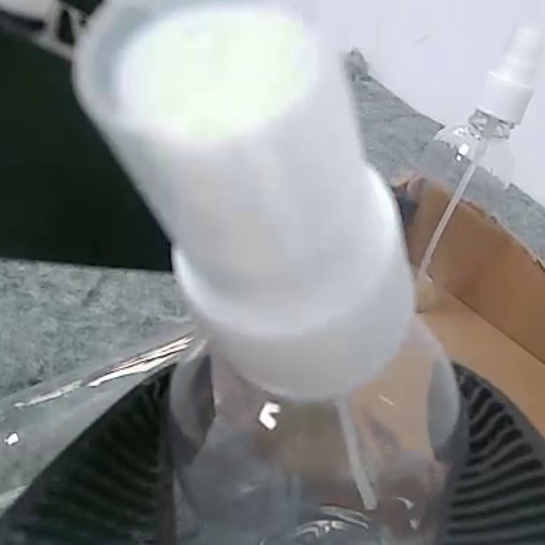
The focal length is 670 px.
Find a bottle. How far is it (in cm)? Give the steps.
Location: (467, 162)
Edge pixels: (428, 145), (509, 184)
Span in pixels = √((509 - 428)² + (184 - 145)²) = 90 px
Actual span ≈ 4.4 cm
Distance from the camera = focal length · actual span / span in pixels = 670 · 4.4 / 90 = 32.8 cm
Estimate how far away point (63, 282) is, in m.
0.289
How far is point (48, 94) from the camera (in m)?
0.066
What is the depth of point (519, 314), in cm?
35.2
